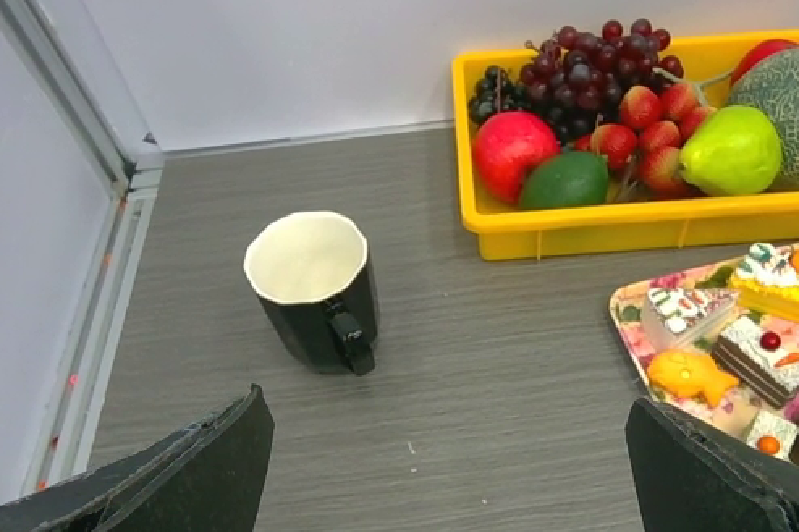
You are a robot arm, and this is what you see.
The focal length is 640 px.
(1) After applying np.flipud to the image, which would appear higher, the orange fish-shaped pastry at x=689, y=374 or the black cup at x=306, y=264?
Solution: the orange fish-shaped pastry
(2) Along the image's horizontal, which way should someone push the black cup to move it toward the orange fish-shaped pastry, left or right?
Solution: right
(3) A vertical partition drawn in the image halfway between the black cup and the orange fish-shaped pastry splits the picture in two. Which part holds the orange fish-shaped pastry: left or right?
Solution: right
